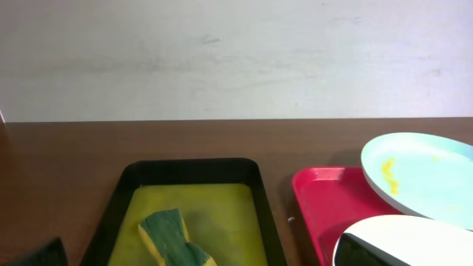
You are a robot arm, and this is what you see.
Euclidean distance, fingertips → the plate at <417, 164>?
437 mm
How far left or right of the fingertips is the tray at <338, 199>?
Right by 181 mm
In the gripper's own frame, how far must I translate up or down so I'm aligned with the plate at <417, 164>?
Down by 119 mm
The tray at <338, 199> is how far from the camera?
366 mm
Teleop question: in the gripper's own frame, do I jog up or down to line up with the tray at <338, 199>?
Down
